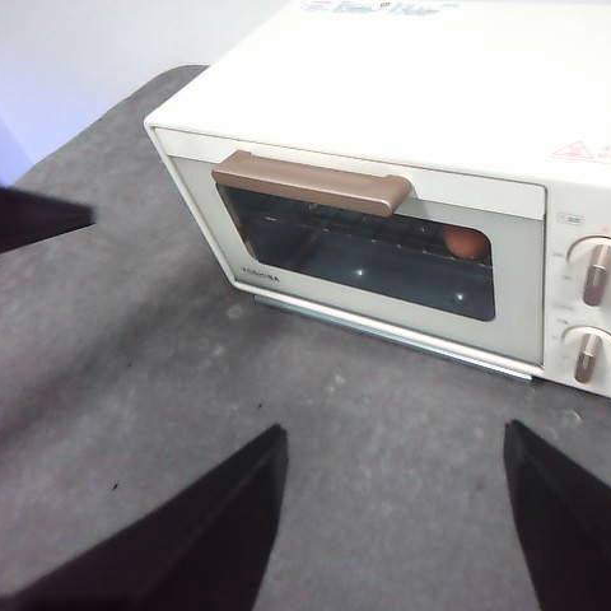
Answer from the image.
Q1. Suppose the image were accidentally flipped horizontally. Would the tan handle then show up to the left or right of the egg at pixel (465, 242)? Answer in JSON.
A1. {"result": "right"}

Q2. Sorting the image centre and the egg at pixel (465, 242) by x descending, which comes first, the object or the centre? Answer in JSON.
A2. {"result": "the object"}

